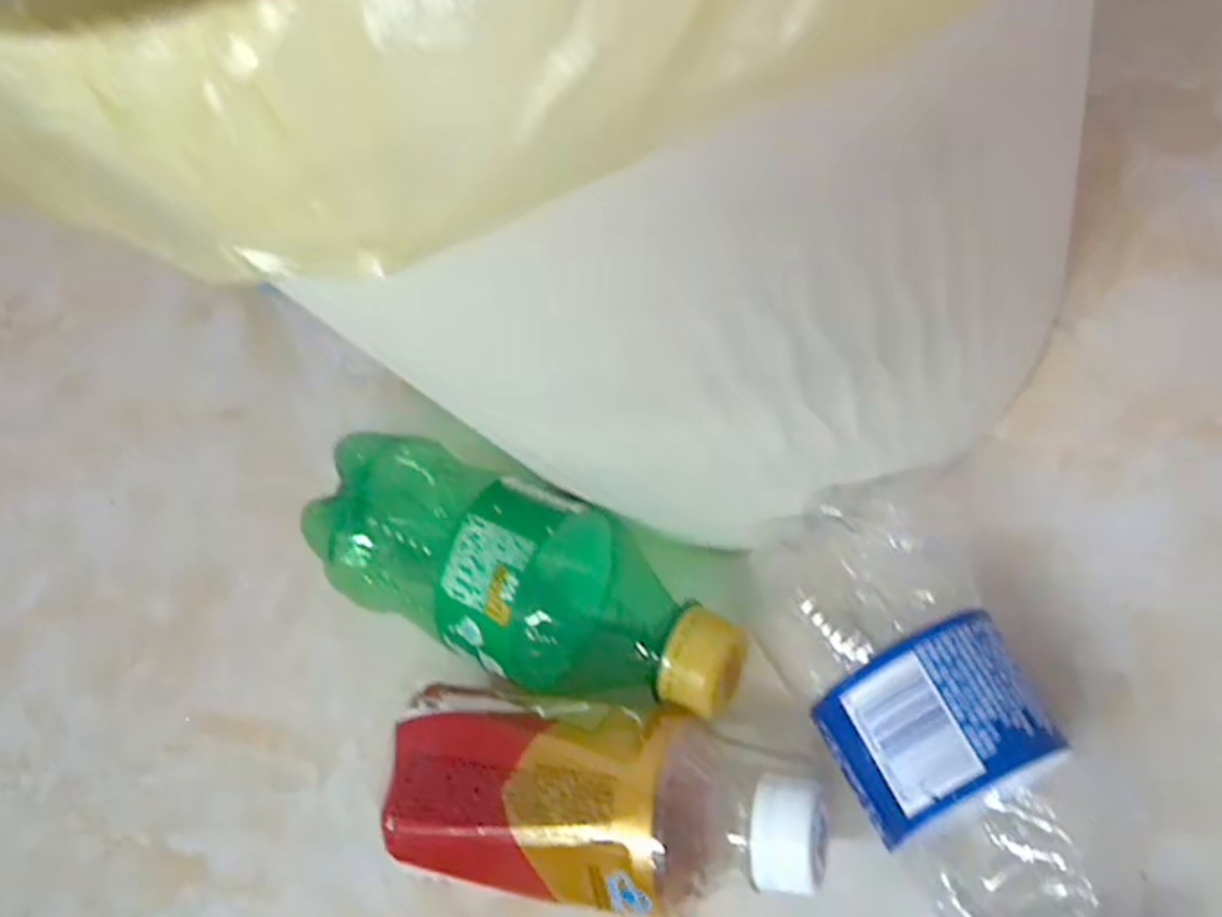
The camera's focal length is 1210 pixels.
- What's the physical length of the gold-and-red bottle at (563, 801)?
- 13.1 centimetres
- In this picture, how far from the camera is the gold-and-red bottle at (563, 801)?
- 35.5 centimetres
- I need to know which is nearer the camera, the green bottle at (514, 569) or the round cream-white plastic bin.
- The round cream-white plastic bin
